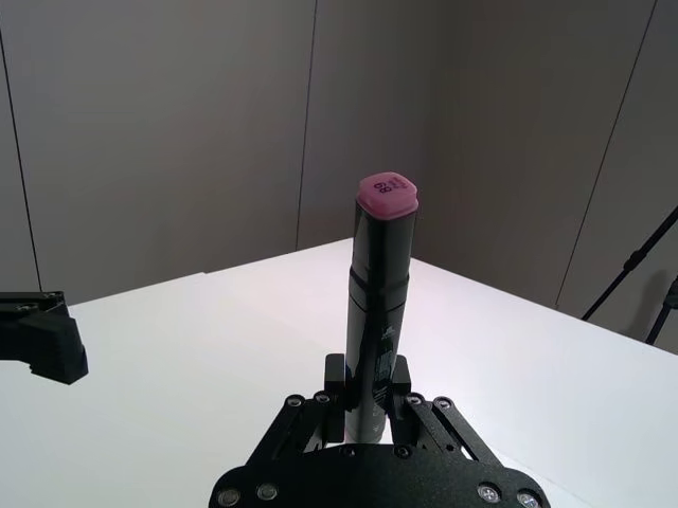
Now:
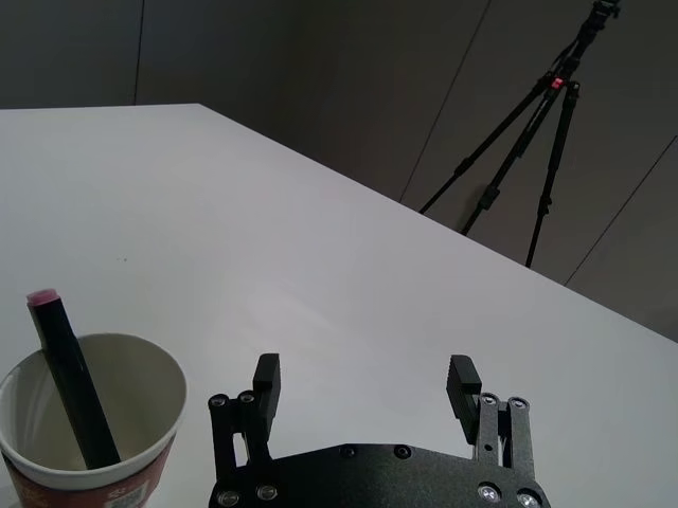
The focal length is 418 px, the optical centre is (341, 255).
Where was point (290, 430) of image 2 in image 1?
out of view
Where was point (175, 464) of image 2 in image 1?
out of view
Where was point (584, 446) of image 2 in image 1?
out of view
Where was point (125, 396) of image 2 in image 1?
out of view
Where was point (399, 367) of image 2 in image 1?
out of view
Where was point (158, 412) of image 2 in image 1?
out of view
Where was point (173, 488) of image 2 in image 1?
out of view
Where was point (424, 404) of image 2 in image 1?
out of view
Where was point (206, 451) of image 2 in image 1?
out of view
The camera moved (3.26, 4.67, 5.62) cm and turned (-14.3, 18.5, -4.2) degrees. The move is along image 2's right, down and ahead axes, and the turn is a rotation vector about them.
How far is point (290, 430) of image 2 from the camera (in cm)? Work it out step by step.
In image 1: out of view, so can't triangulate
Depth ≈ 35.5 cm
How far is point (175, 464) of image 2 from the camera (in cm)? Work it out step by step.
In image 1: out of view, so can't triangulate
Depth ≈ 31.1 cm
